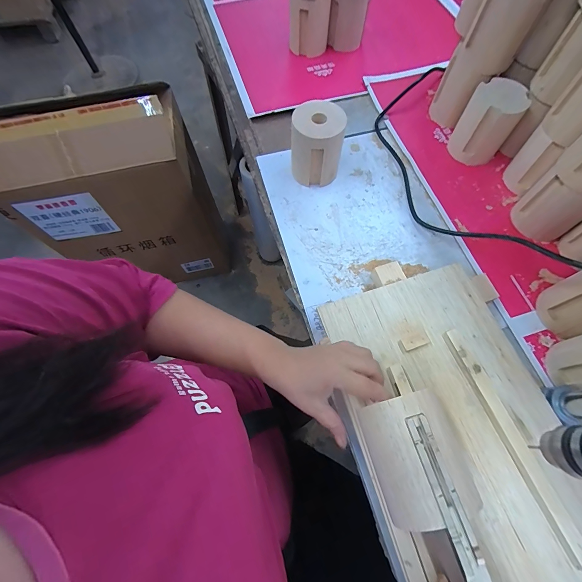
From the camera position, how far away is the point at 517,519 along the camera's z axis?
0.308 m

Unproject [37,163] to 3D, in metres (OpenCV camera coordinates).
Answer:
(-0.551, -0.277, 0.667)

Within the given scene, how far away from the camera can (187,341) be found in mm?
317

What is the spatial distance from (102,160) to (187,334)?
58.3cm

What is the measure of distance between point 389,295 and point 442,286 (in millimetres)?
73

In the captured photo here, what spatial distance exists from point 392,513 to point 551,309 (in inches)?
13.51

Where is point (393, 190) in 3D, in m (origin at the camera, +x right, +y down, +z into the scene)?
(0.173, -0.171, 0.520)

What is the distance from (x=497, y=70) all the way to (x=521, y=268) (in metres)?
0.311

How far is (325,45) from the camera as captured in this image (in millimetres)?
662

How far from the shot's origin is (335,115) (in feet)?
1.468

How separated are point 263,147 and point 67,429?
21.21 inches

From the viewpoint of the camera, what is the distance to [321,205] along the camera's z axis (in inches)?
19.81

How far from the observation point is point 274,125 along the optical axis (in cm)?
58.5

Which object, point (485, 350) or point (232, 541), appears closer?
point (232, 541)

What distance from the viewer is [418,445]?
0.849 feet

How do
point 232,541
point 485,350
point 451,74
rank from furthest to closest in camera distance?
point 451,74
point 485,350
point 232,541

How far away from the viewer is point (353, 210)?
19.72 inches

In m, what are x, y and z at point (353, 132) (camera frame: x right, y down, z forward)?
(0.116, -0.293, 0.569)

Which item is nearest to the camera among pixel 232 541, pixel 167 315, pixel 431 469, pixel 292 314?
pixel 232 541

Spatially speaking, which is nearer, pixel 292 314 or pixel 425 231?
pixel 425 231

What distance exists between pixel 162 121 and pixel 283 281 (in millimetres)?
670

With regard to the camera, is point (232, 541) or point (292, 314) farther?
point (292, 314)

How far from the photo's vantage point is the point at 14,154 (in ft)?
2.154
